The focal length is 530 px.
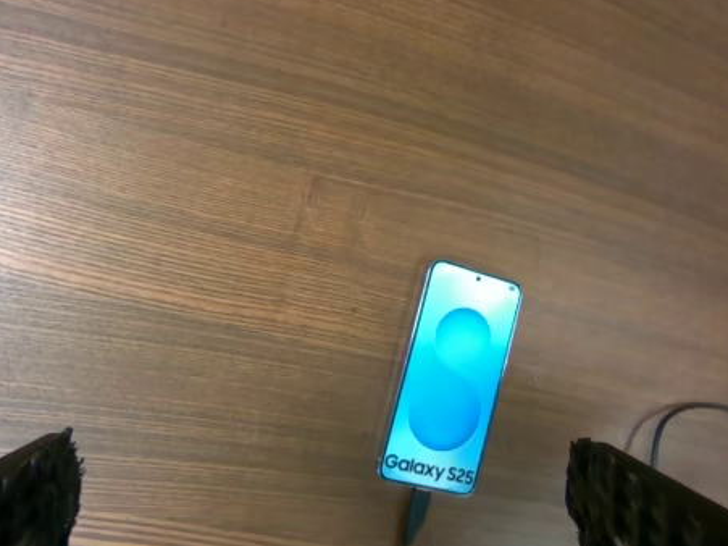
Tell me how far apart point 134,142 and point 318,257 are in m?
0.13

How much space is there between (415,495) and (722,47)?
0.43 metres

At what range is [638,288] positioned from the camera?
15.99 inches

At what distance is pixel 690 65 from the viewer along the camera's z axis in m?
0.43

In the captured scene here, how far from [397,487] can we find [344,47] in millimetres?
287

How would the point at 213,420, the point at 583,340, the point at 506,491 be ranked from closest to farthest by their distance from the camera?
the point at 213,420 → the point at 506,491 → the point at 583,340

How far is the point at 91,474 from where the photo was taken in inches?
11.19

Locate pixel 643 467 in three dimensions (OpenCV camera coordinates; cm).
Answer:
(4.3, 3.0, 8.3)

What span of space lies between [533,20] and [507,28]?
0.075 feet

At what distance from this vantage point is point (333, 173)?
33.4 centimetres

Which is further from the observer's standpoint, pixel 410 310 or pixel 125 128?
pixel 410 310

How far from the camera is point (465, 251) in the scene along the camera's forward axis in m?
0.36

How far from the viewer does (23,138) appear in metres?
0.28

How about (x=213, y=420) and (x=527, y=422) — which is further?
(x=527, y=422)

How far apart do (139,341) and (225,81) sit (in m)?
0.16

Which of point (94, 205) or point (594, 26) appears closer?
point (94, 205)

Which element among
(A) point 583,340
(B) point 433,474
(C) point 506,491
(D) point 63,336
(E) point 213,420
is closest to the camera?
(D) point 63,336

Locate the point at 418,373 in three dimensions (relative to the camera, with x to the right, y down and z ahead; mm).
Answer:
(35, 65, 341)

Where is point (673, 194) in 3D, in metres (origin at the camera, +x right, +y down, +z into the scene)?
(0.240, -0.061, 0.419)

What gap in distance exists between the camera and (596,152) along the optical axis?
0.40 meters

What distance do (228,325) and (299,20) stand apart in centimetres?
19.7

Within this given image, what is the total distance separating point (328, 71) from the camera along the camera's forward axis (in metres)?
0.34

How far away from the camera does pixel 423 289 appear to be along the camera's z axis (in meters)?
0.35
